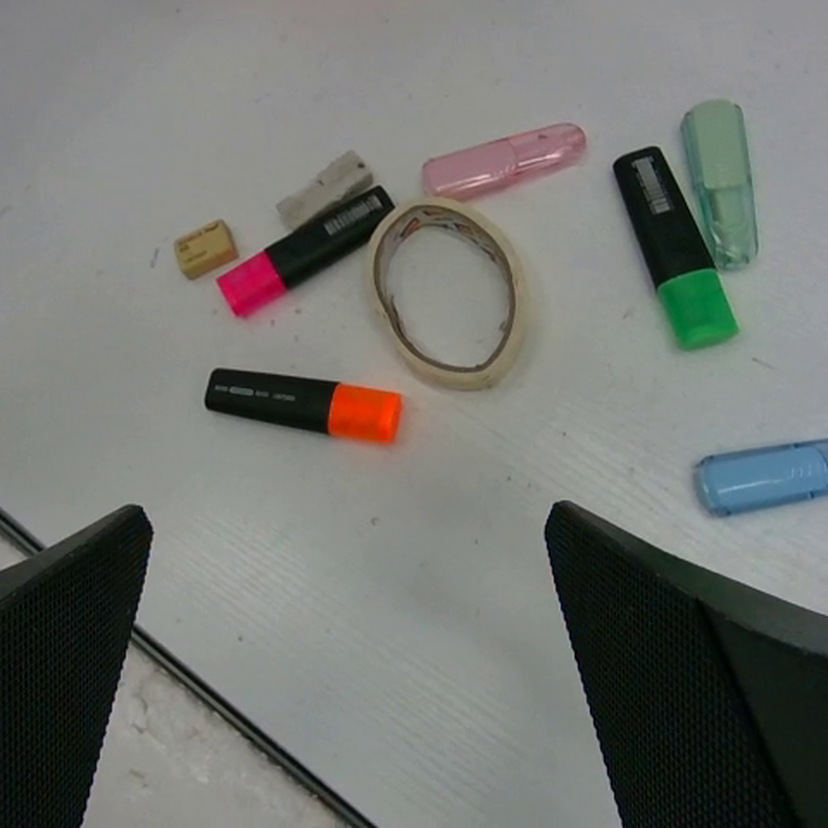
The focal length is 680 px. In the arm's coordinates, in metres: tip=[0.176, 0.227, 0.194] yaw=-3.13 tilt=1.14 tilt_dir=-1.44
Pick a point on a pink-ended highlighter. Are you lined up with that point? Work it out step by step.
Pink-ended highlighter: at (306, 254)
Going straight down, the gripper lands at: (456, 556)
Error right in the image ≈ -0.072 m
Error up in the image ≈ 0.160 m
Image right, in the arm's axes = (cos(yaw), sin(yaw)) = (cos(-3.13), sin(-3.13)) = (-1.000, -0.012)
Image up, in the arm's axes = (-sin(yaw), cos(yaw)) = (0.012, -1.000)
Move = error right · image right + error up · image up = -0.072 · (-1.000, -0.012) + 0.160 · (0.012, -1.000) = (0.074, -0.159) m
Target = tip + move = (0.176, 0.227) + (0.074, -0.159) = (0.250, 0.068) m
Distance to move = √(0.074² + (-0.159)²) = 0.175 m
Lined up (within 0.02 m)? 0.175 ≥ 0.02, so no
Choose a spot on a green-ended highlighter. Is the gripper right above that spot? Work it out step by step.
Green-ended highlighter: at (673, 245)
Going straight down, the gripper lands at: (456, 556)
Error right in the image ≈ 0.110 m
Error up in the image ≈ 0.140 m
Image right, in the arm's axes = (cos(yaw), sin(yaw)) = (cos(-3.13), sin(-3.13)) = (-1.000, -0.012)
Image up, in the arm's axes = (-sin(yaw), cos(yaw)) = (0.012, -1.000)
Move = error right · image right + error up · image up = 0.110 · (-1.000, -0.012) + 0.140 · (0.012, -1.000) = (-0.108, -0.141) m
Target = tip + move = (0.176, 0.227) + (-0.108, -0.141) = (0.068, 0.086) m
Distance to move = √((-0.108)² + (-0.141)²) = 0.178 m
Lined up (within 0.02 m)? 0.178 ≥ 0.02, so no
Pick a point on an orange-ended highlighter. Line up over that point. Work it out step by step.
Orange-ended highlighter: at (302, 404)
Going straight down, the gripper lands at: (456, 556)
Error right in the image ≈ -0.072 m
Error up in the image ≈ 0.076 m
Image right, in the arm's axes = (cos(yaw), sin(yaw)) = (cos(-3.13), sin(-3.13)) = (-1.000, -0.012)
Image up, in the arm's axes = (-sin(yaw), cos(yaw)) = (0.012, -1.000)
Move = error right · image right + error up · image up = -0.072 · (-1.000, -0.012) + 0.076 · (0.012, -1.000) = (0.073, -0.075) m
Target = tip + move = (0.176, 0.227) + (0.073, -0.075) = (0.249, 0.152) m
Distance to move = √(0.073² + (-0.075)²) = 0.105 m
Lined up already (within 0.02 m)? 0.105 ≥ 0.02, so no
